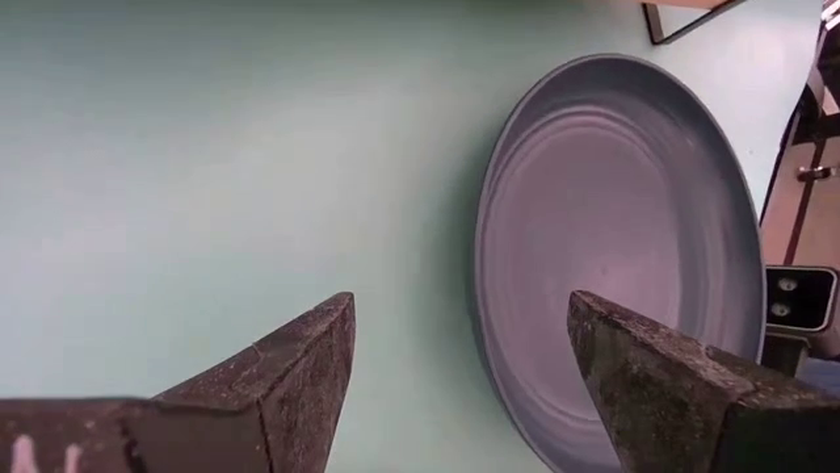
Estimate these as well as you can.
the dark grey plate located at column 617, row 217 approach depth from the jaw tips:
11.0 centimeters.
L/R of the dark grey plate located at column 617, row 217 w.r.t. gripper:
Right.
